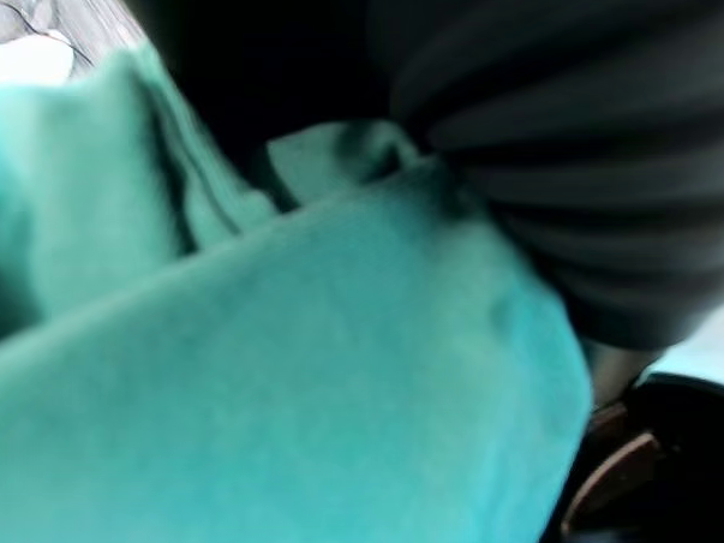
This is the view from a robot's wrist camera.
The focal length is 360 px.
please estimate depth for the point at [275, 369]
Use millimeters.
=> About 71 mm.
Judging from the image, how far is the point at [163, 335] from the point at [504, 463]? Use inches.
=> I get 3.0 in.
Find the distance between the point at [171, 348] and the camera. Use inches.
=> Close to 2.7 in.
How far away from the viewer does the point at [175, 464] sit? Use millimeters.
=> The point at [175, 464] sits about 63 mm away.
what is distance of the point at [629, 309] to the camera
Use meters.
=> Roughly 0.081 m from the viewpoint.
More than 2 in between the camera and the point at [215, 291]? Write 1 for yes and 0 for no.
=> 1
